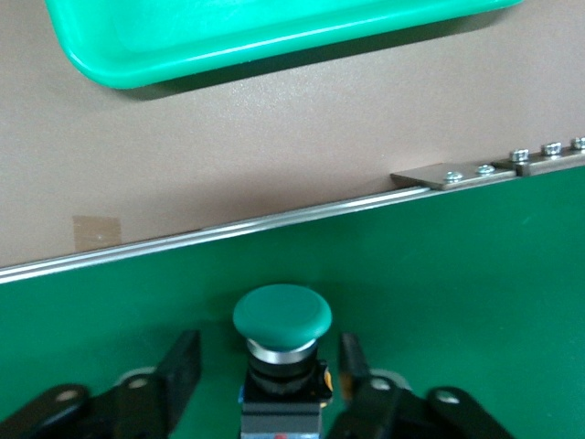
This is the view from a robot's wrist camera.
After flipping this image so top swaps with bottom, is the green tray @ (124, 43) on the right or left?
left
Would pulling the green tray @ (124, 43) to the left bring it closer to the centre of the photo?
no
